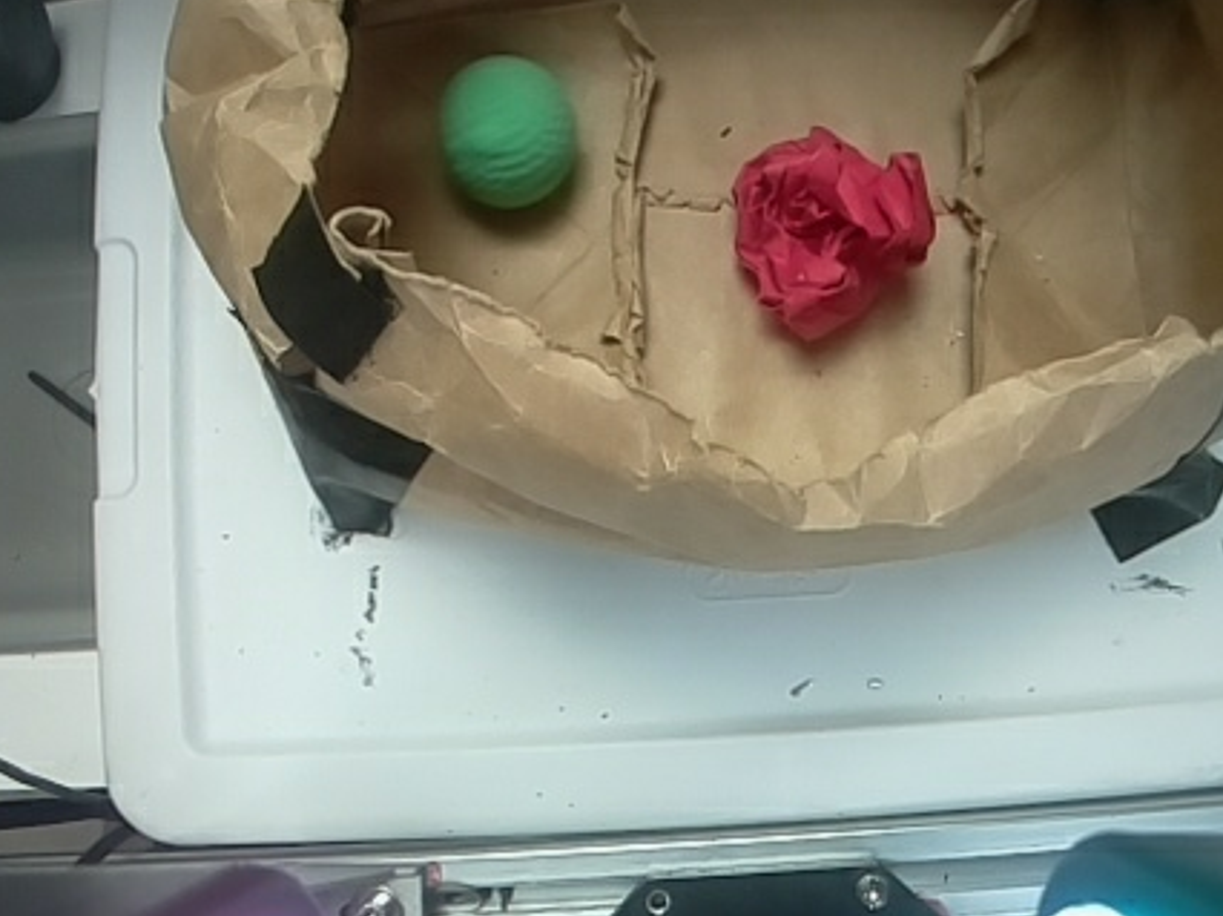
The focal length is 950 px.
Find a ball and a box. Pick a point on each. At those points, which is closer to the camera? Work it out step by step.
Ball: pixel (509, 133), depth ≈ 28.1 cm
Box: pixel (727, 489), depth ≈ 16.1 cm
Depths: 16.1 < 28.1
Answer: box
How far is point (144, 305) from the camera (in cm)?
30.7
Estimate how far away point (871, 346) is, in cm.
29.7
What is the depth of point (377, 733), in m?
0.30
